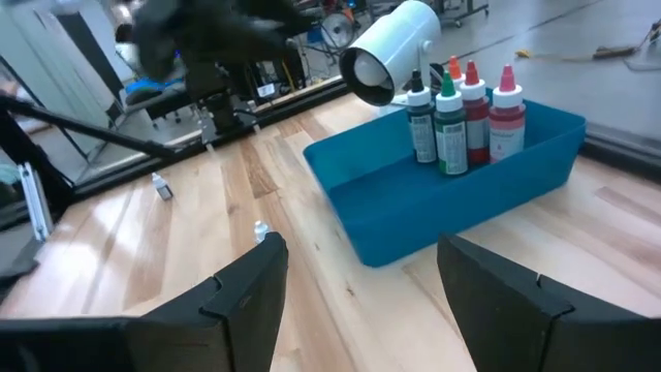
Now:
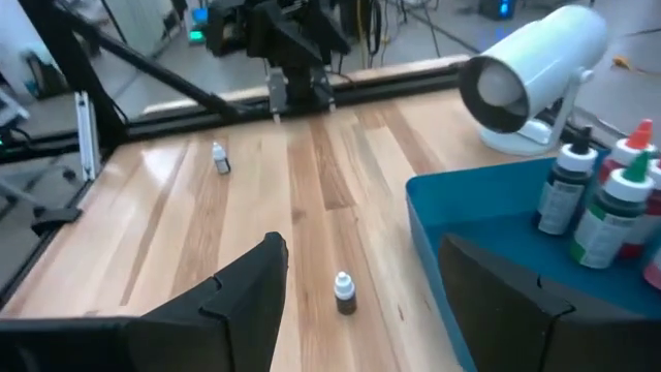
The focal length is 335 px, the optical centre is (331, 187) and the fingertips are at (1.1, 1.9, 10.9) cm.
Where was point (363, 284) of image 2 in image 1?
[286, 238]
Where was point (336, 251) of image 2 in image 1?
[264, 223]
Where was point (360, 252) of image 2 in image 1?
[284, 218]
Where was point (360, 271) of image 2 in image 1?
[285, 230]
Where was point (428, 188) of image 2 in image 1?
[324, 152]
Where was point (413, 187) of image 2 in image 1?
[311, 153]
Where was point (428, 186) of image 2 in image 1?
[323, 150]
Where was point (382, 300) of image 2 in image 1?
[301, 243]
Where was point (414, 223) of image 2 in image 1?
[317, 181]
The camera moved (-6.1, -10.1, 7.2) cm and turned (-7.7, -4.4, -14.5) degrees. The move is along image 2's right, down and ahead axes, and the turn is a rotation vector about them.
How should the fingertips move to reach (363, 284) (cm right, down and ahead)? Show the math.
Same point in image 1: (286, 238)
Lens distortion: small
Corrected for the turn = (286, 238) rotated by (7.7, 4.4, 14.5) degrees = (307, 183)
Disparity in y = 183 - 284 = -101 px
Pixels from centre = 183 - 187 = -4 px
Depth = (focal length × move down - pixels from centre × move ahead) / disparity = (335 × (-10.1) - (-4) × 7.2) / (-101) = (-3383.5 - (-28.8)) / (-101) = -3354.7 / (-101) = 33.2 cm
Right of the camera = (x - centre x) × depth / focal length = (363 - 331) × 33.2 / 335 = 3.2 cm
Down from the camera = (y - centre y) × depth / focal length = (284 - 187) × 33.2 / 335 = 9.6 cm
Offset = (right, down, depth) - fingertips = (3.2, 9.6, 33.2) - (1.1, 1.9, 10.9) = (2.1, 7.7, 22.3) cm
Would the fingertips close on that exact spot? no
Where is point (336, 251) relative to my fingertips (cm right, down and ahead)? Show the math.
Same point in image 1: (264, 223)
Lens distortion: small
Corrected for the turn = (264, 223) rotated by (7.7, 4.4, 14.5) degrees = (289, 164)
Disparity in y = 164 - 251 = -87 px
Pixels from centre = 164 - 187 = -23 px
Depth = (focal length × move down - pixels from centre × move ahead) / disparity = (335 × (-10.1) - (-23) × 7.2) / (-87) = (-3383.5 - (-165.6)) / (-87) = -3217.9 / (-87) = 37.0 cm
Right of the camera = (x - centre x) × depth / focal length = (336 - 331) × 37.0 / 335 = 0.6 cm
Down from the camera = (y - centre y) × depth / focal length = (251 - 187) × 37.0 / 335 = 7.1 cm
Offset = (right, down, depth) - fingertips = (0.6, 7.1, 37.0) - (1.1, 1.9, 10.9) = (-0.5, 5.2, 26.1) cm
Would the fingertips close on that exact spot? no
